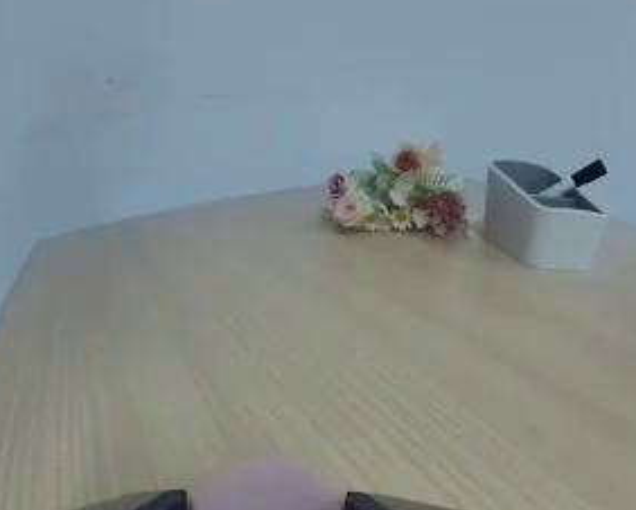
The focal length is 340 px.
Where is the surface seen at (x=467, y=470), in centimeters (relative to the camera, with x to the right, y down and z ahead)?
(6.5, 8.4, 11.8)

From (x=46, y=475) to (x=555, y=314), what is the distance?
1.106 ft

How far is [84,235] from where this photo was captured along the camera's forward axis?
47.2 cm

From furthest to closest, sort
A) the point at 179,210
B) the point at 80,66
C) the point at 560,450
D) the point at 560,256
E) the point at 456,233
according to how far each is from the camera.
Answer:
1. the point at 80,66
2. the point at 179,210
3. the point at 456,233
4. the point at 560,256
5. the point at 560,450

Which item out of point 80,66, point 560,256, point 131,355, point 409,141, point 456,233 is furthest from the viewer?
point 409,141

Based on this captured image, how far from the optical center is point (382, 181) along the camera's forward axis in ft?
1.366

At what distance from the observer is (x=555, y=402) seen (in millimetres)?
154

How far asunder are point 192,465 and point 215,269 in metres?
0.216

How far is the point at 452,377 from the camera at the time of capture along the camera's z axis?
0.567 ft

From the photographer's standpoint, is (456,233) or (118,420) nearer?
(118,420)

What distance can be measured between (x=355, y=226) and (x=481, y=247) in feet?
0.476

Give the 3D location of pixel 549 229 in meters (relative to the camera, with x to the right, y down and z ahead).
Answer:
(0.221, -0.032, 0.310)

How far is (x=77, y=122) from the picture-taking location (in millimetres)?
683

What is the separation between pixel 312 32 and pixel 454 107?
469 mm

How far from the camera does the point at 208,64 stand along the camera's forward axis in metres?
0.758

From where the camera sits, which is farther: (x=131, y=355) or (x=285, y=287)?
(x=285, y=287)

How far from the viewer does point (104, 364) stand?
0.175 metres

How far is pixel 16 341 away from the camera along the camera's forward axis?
0.641 feet

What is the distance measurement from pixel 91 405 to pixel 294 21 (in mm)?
928

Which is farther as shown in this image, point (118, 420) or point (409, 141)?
point (409, 141)

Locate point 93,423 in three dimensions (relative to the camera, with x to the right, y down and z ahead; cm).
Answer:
(-11.0, 8.0, 13.1)

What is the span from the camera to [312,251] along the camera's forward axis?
0.355 metres

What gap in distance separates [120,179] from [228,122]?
0.297m
